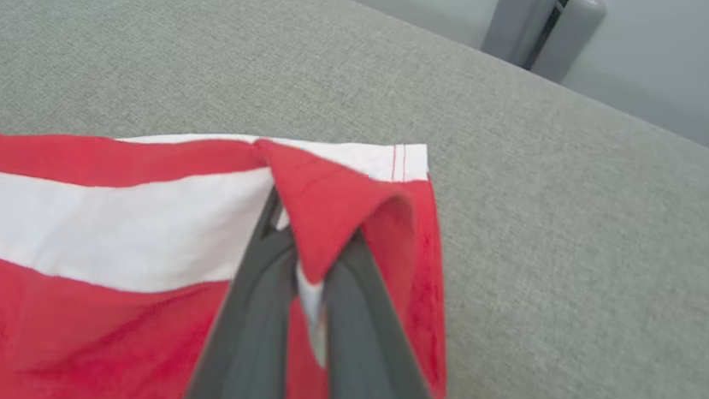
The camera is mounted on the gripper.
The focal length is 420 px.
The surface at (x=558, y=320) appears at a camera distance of 194mm.
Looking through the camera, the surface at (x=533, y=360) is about 186mm away.
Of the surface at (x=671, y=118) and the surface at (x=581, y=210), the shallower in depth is the surface at (x=581, y=210).
